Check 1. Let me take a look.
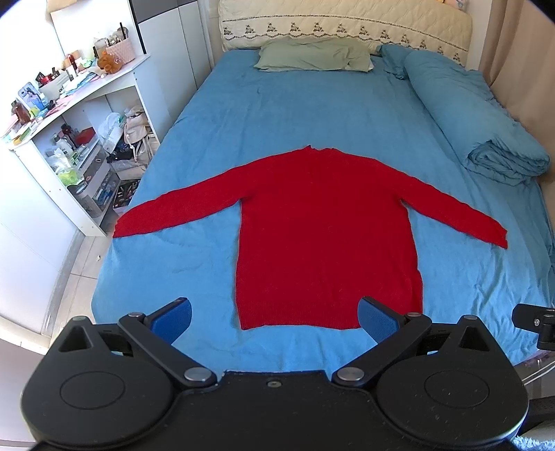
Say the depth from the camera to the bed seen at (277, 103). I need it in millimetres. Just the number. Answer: 982
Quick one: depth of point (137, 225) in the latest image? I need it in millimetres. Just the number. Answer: 658
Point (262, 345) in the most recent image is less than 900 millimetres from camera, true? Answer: Yes
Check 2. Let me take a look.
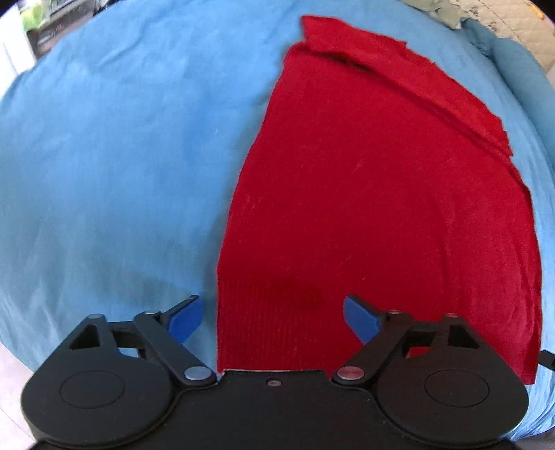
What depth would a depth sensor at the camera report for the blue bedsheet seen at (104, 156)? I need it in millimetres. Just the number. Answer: 172
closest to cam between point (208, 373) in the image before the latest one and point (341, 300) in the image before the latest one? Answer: point (208, 373) in the image before the latest one
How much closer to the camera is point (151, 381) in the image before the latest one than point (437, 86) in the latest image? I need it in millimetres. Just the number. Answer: 258
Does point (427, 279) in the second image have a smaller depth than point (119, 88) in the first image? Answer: Yes
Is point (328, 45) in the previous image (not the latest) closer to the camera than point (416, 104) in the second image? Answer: No
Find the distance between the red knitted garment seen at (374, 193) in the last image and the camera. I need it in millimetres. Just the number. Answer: 199
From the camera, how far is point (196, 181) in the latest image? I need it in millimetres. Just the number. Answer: 180
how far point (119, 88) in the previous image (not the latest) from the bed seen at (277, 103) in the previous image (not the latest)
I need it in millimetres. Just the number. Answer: 699
